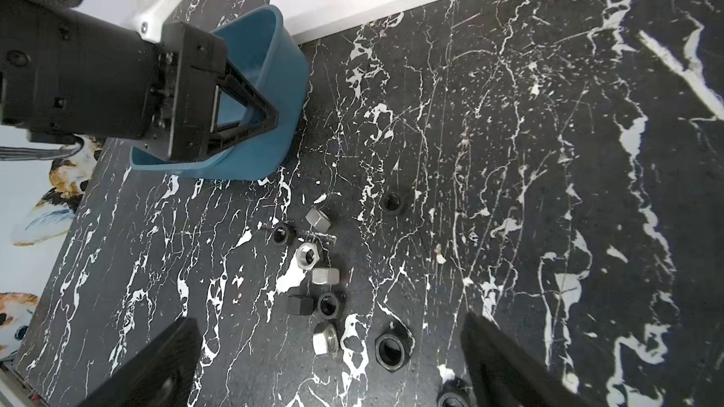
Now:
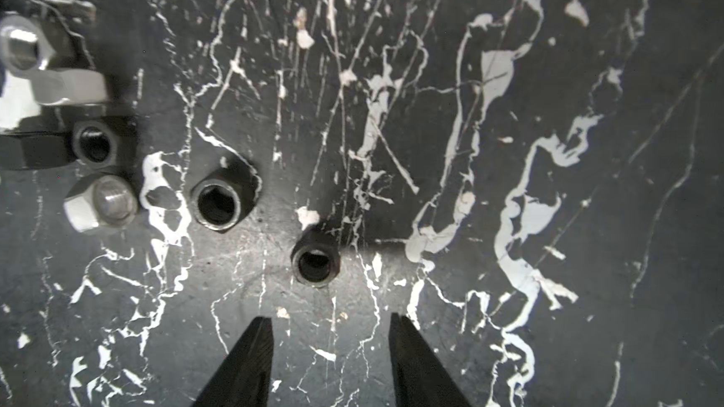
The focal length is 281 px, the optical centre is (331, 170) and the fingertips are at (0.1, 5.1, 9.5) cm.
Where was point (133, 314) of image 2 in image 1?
out of view
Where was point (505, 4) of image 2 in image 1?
[562, 247]
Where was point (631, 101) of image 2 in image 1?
[691, 317]
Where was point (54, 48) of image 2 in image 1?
[319, 256]
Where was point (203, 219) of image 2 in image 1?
[381, 360]
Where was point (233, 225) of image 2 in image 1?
[399, 368]
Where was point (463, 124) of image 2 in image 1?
[553, 319]
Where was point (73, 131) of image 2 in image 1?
[319, 297]
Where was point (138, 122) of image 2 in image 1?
[346, 295]
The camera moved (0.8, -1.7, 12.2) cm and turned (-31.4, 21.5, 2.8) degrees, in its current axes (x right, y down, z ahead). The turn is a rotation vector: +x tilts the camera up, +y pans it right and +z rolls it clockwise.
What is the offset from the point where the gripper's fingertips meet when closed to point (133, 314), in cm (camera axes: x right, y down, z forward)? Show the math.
Same point in image 1: out of view, so can't triangulate
Depth by eye ≈ 15.1 cm
Right of the camera ≈ -10.7 cm
Down from the camera ≈ 7.2 cm
Offset = (right, down, depth) - fingertips = (-10.7, 7.2, 15.1) - (0.1, 5.1, 9.5) = (-10.8, 2.1, 5.6) cm
Between the fingers? no
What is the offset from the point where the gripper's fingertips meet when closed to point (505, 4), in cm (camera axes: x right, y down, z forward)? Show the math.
Same point in image 1: (562, 247)
Lens distortion: small
Without the rotation = (562, 247) rotated by (31.4, -21.5, -2.8) degrees = (422, 80)
Parallax in x = 422 - 505 = -83 px
Pixels from centre = 422 - 331 = 91 px
Depth = (focal length * move right - pixels from centre * move ahead) / parallax = (281 * 0.8 - 91 * 12.2) / (-83) = (224.8 - 1110.2) / (-83) = -885.4 / (-83) = 10.7 cm
Right of the camera ≈ 6.6 cm
Down from the camera ≈ -5.9 cm
Offset = (right, down, depth) - fingertips = (6.6, -5.9, 10.7) - (0.1, 5.1, 9.5) = (6.5, -11.0, 1.2) cm
Between the fingers? no
